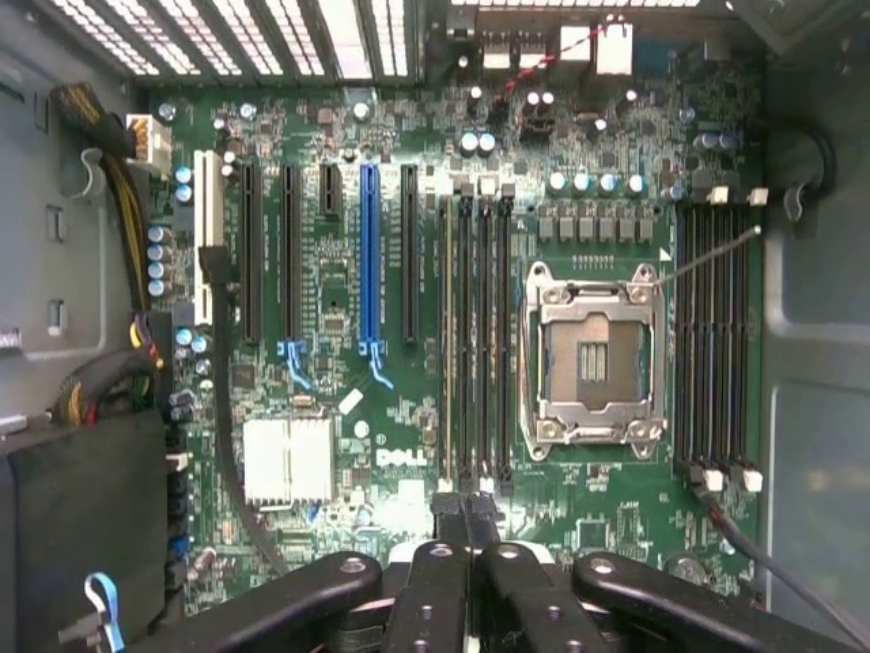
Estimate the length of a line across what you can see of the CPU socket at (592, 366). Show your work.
True size ~ 8.4 cm
Endpoints: (592, 282), (592, 444)
Apparent size = 444 - 282 = 162 px
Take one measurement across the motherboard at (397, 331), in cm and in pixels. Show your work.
True size ~ 30.5 cm
Endpoints: (176, 340), (758, 318)
Apparent size = sqrt((758 - 176)**2 + (340 - 318)**2) = 582 px
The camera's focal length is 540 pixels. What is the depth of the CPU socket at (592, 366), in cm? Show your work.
Depth = focal length * true size / apparent size = 540 * 8.4 / 162 = 28.0 cm
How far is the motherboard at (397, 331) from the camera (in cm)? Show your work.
Depth = focal length * true size / apparent size = 540 * 30.5 / 582 = 28.3 cm
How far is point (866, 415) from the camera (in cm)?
22.0
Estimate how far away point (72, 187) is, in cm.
22.9
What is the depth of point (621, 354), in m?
0.280
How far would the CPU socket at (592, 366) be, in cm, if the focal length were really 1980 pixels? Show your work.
Depth = focal length * true size / apparent size = 1980 * 8.4 / 162 = 102.7 cm
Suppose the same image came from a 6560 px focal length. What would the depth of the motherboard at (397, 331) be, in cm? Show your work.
Depth = focal length * true size / apparent size = 6560 * 30.5 / 582 = 343.8 cm
